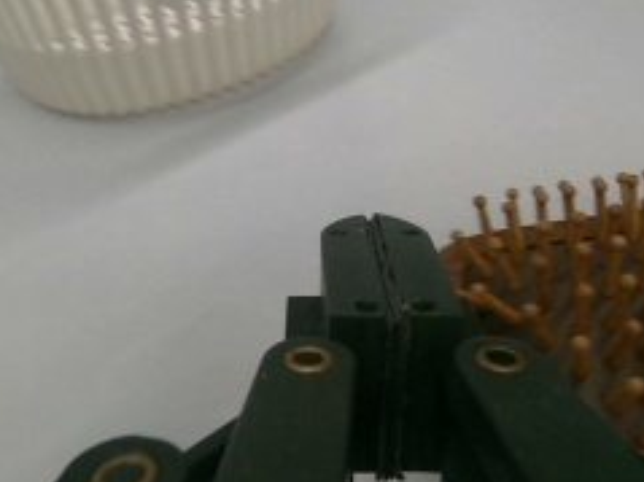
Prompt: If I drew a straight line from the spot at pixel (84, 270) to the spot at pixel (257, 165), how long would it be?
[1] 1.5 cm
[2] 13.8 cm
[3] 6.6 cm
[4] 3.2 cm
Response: [3]

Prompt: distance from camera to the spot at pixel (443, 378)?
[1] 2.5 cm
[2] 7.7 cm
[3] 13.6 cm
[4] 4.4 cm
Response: [2]

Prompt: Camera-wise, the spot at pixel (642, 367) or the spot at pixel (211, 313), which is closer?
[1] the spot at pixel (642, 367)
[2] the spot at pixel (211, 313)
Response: [1]

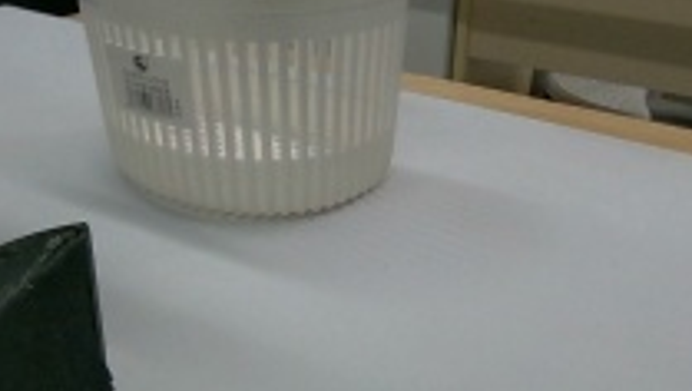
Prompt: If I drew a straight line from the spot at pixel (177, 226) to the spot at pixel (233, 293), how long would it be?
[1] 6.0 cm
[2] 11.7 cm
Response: [1]

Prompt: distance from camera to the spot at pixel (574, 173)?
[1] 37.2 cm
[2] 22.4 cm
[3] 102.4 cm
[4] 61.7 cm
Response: [1]

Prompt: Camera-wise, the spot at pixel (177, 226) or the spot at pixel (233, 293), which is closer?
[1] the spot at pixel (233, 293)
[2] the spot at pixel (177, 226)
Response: [1]

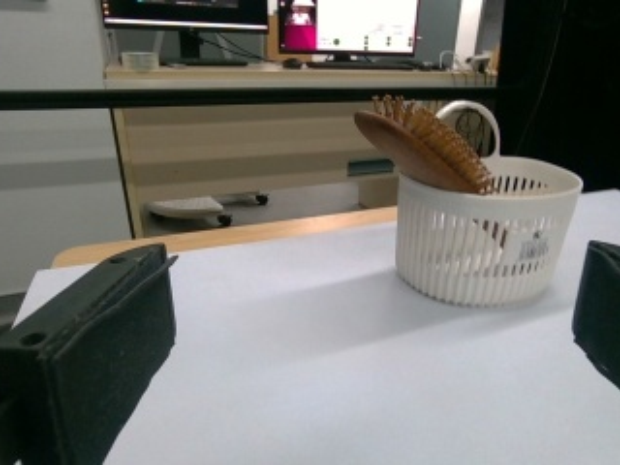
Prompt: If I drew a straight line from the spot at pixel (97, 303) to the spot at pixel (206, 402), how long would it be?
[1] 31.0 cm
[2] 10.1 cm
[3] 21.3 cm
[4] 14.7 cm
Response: [3]

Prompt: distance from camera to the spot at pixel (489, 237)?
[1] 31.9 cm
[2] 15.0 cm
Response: [1]

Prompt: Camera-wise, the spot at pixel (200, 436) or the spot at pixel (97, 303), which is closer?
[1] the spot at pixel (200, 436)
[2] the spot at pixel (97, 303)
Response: [2]

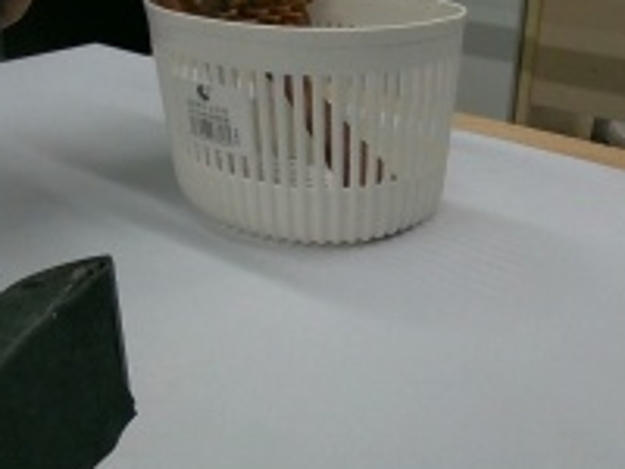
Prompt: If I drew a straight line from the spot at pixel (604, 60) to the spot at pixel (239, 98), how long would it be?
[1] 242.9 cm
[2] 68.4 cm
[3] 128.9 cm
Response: [3]

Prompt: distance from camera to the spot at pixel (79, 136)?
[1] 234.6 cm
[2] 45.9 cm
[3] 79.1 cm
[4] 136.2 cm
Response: [2]

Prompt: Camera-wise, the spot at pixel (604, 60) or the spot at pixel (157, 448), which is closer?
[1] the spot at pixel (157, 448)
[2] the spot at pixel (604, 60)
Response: [1]

